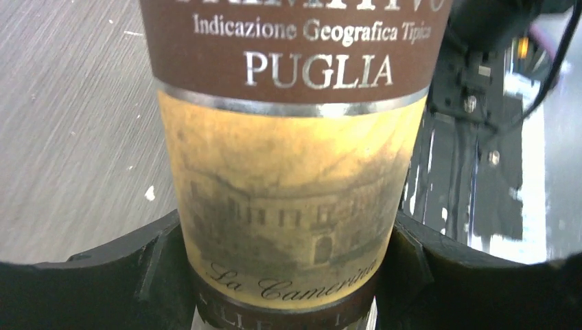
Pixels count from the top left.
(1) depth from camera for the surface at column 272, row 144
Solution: About 6.0 centimetres
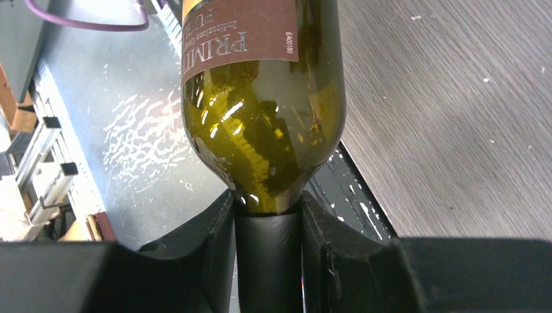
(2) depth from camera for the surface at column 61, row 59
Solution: About 58.2 centimetres
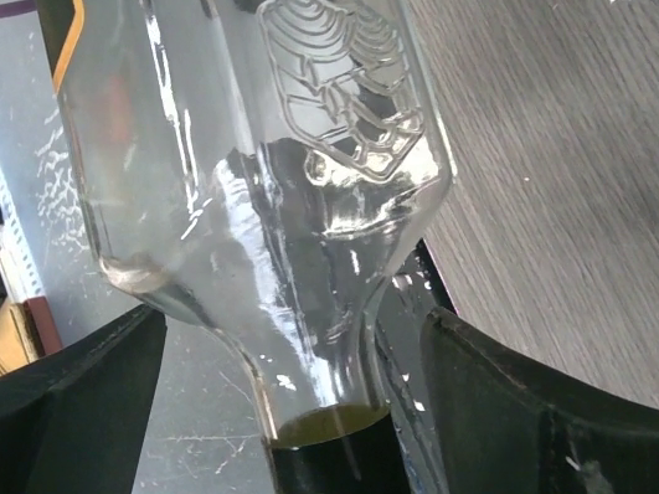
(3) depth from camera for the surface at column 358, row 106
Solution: About 10.2 centimetres
